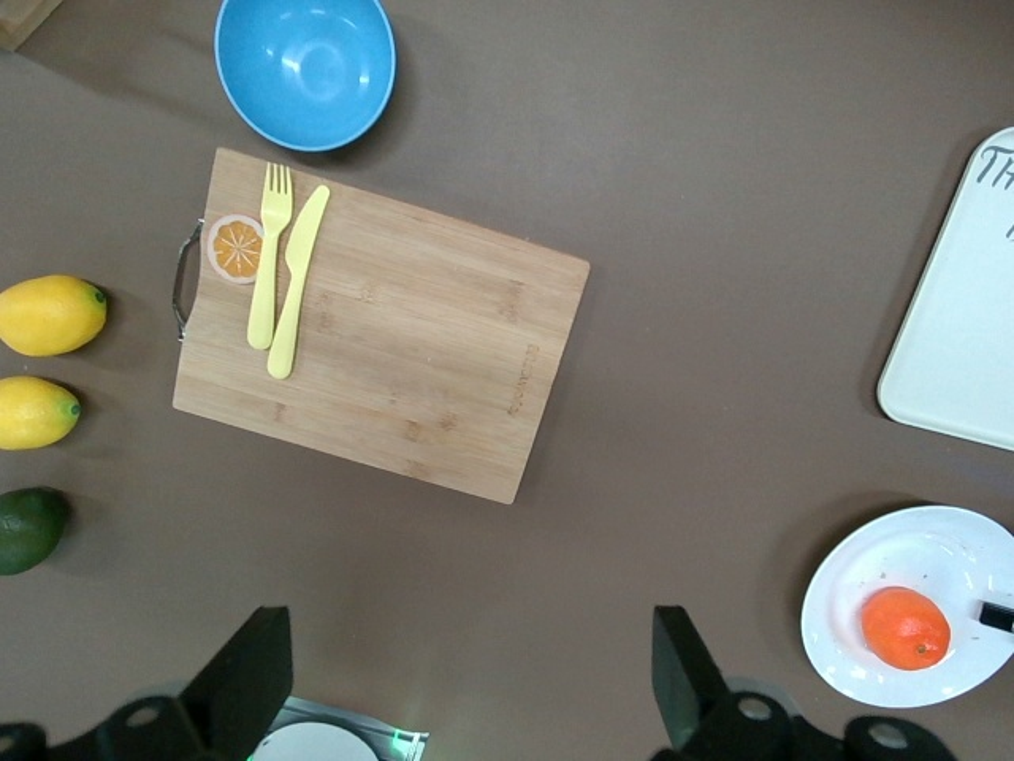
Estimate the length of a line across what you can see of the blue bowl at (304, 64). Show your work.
Real size ~ 13.0 cm
Edge pixels: (221, 76), (393, 76)
Size in pixels = 393 - 221 = 172 px
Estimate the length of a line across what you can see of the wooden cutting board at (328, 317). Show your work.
Real size ~ 32.6 cm
Edge pixels: (198, 278), (552, 384)
Size in pixels = sqrt((552 - 198)**2 + (384 - 278)**2) = 370 px
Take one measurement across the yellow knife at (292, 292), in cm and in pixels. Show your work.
Real size ~ 16.6 cm
Edge pixels: (274, 376), (314, 191)
Size in pixels = sqrt((314 - 274)**2 + (376 - 191)**2) = 189 px
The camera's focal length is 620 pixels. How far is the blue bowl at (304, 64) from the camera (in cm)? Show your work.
Distance = focal length * real size / size in pixels = 620 * 13.0 / 172 = 46.9 cm
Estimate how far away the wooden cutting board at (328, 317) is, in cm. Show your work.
Distance = focal length * real size / size in pixels = 620 * 32.6 / 370 = 54.6 cm
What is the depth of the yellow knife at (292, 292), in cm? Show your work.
Distance = focal length * real size / size in pixels = 620 * 16.6 / 189 = 54.5 cm
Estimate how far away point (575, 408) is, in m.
0.577
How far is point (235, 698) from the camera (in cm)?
12.1
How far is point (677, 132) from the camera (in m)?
0.519
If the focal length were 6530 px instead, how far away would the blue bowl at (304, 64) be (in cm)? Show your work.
Distance = focal length * real size / size in pixels = 6530 * 13.0 / 172 = 493.5 cm
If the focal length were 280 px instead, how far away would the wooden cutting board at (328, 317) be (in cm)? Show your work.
Distance = focal length * real size / size in pixels = 280 * 32.6 / 370 = 24.7 cm
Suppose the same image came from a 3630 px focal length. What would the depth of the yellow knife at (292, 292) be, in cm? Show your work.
Distance = focal length * real size / size in pixels = 3630 * 16.6 / 189 = 318.8 cm
